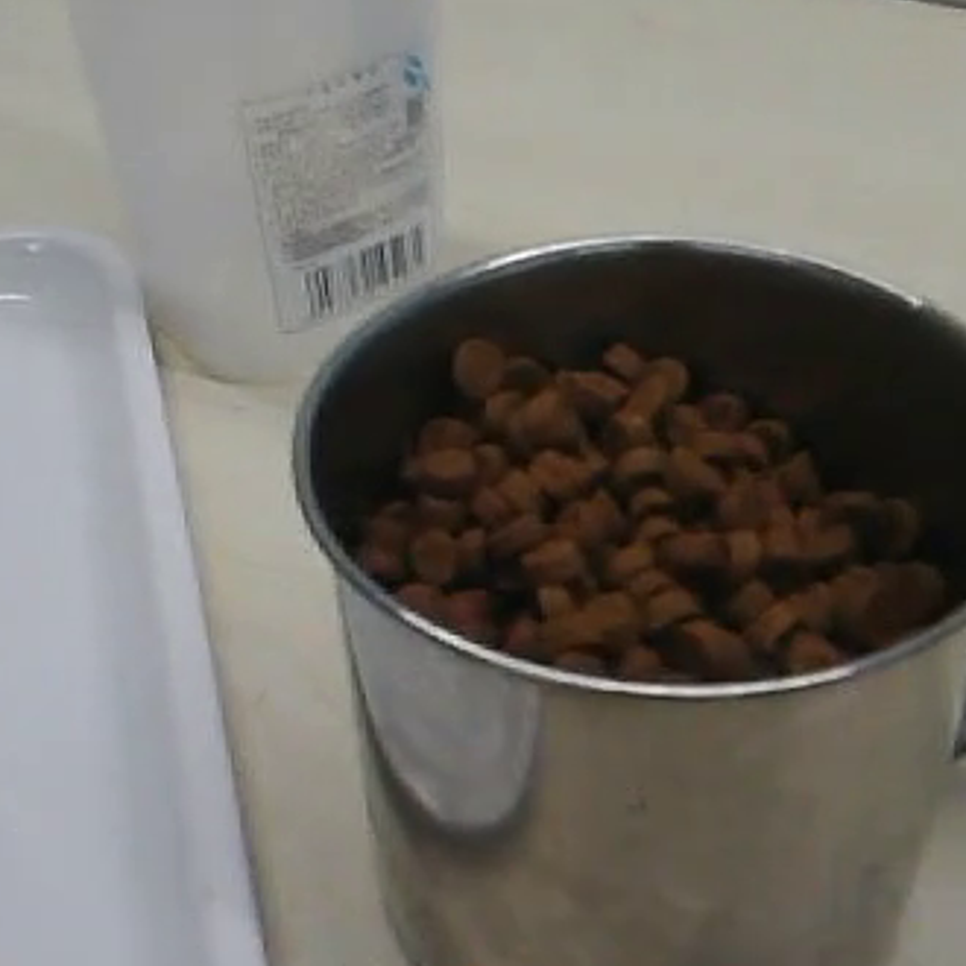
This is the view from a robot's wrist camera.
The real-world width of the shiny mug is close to 9 cm.
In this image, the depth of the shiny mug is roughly 16 cm.
